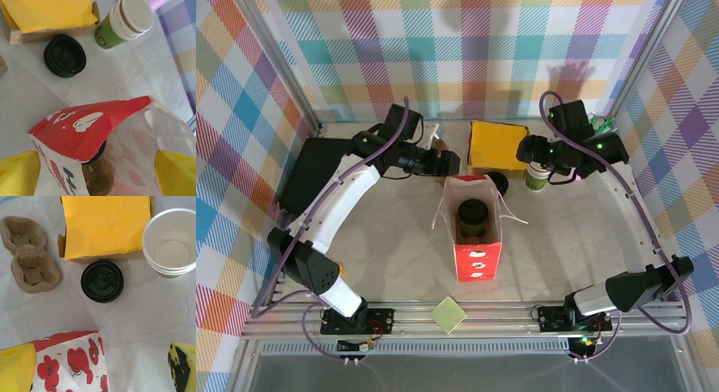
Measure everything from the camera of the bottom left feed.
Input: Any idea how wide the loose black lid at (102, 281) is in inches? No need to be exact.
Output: 4 in
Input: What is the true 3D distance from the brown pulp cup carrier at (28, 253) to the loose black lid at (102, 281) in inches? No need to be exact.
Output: 8 in
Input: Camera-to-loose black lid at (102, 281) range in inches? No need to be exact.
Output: 15 in
